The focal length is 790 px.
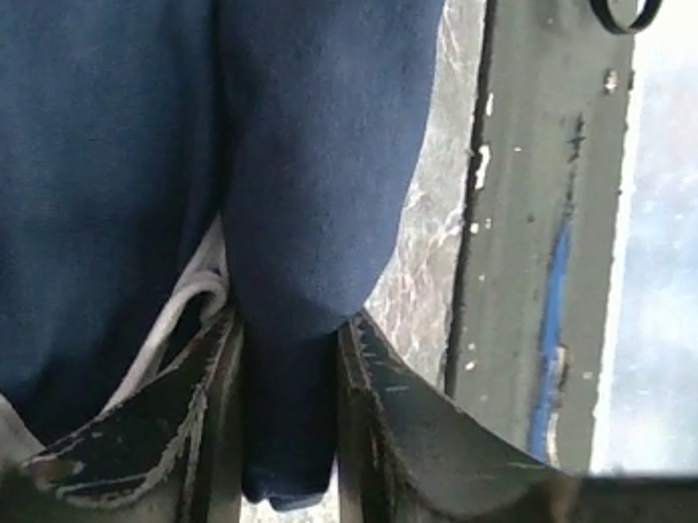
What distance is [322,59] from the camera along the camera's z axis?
12.0cm

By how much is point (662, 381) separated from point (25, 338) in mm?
354

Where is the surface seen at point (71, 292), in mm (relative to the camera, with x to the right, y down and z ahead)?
(-41, 5, 115)

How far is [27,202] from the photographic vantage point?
106 mm

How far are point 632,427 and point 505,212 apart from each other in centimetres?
16.8

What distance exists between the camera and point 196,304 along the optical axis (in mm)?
132

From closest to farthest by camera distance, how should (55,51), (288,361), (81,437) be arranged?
(81,437) → (55,51) → (288,361)

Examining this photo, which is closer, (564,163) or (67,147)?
(67,147)

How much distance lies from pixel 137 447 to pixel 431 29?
0.275ft

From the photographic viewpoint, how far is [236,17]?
125 mm

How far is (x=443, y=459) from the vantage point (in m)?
0.077

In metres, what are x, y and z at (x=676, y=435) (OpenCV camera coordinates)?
(0.170, 0.090, 0.429)

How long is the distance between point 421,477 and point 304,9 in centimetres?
7.9

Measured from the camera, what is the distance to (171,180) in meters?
0.128

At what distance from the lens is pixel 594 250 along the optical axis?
0.997 feet

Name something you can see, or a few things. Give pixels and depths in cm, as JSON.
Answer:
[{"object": "fabric", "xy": [1, 91], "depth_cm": 10.1}]

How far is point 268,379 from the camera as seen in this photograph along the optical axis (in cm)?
13.0

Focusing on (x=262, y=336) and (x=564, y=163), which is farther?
(x=564, y=163)
